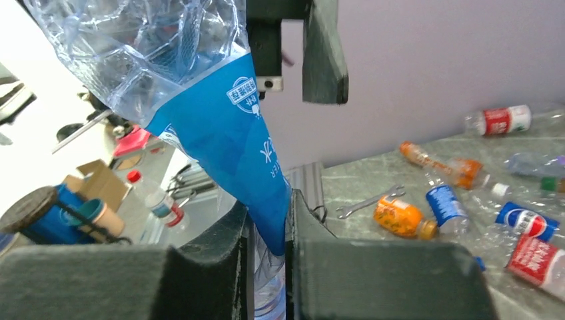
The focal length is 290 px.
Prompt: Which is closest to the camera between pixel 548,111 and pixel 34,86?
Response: Pixel 548,111

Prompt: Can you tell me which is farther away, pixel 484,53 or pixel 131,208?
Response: Pixel 131,208

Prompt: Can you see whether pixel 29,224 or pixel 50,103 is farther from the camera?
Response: Pixel 50,103

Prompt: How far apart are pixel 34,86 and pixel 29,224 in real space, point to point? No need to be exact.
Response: 5ft

